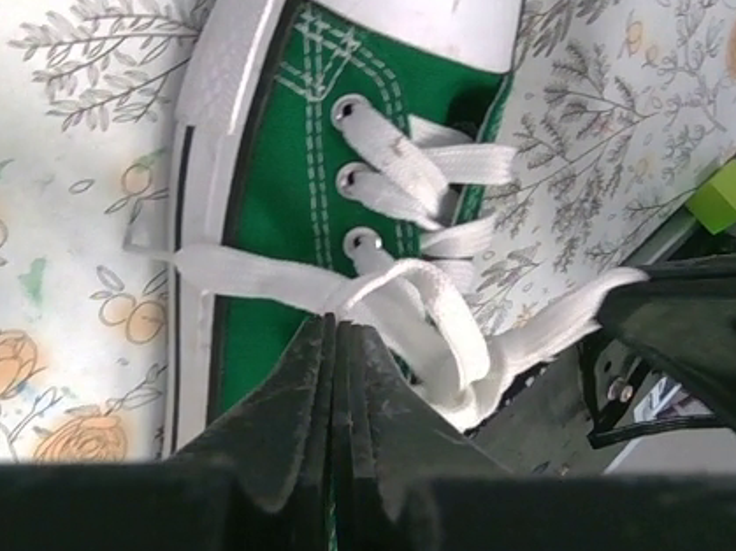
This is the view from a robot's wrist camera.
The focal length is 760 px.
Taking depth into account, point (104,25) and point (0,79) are 2.7 centimetres apart.
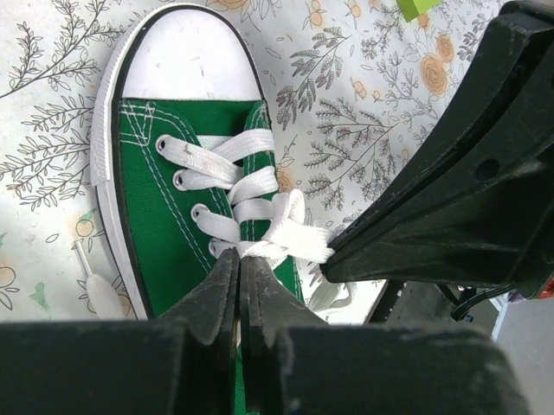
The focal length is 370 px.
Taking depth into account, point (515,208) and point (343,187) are 13.2 centimetres apart.
